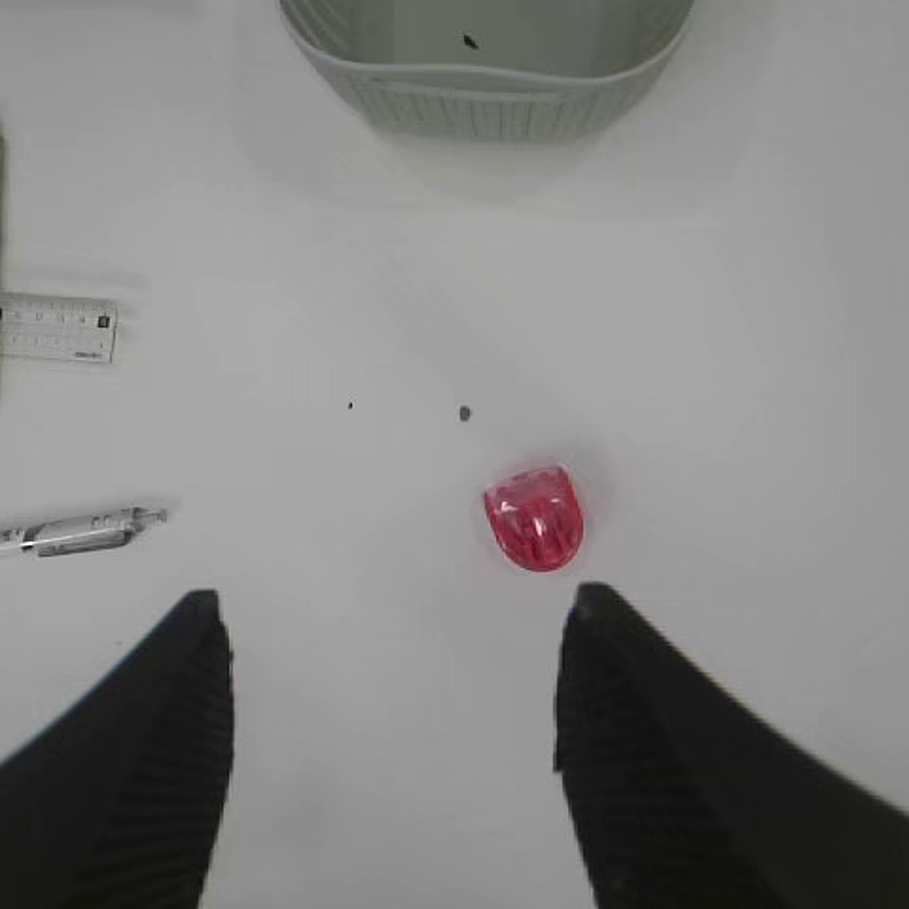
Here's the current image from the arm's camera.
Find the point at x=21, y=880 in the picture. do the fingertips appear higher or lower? Higher.
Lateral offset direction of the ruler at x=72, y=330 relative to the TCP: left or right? Left.
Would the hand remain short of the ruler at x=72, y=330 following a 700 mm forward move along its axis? No.
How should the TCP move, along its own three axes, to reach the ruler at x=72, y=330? Left 137 mm; down 64 mm; forward 303 mm.
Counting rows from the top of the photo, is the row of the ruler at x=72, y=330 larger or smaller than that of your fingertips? Smaller.
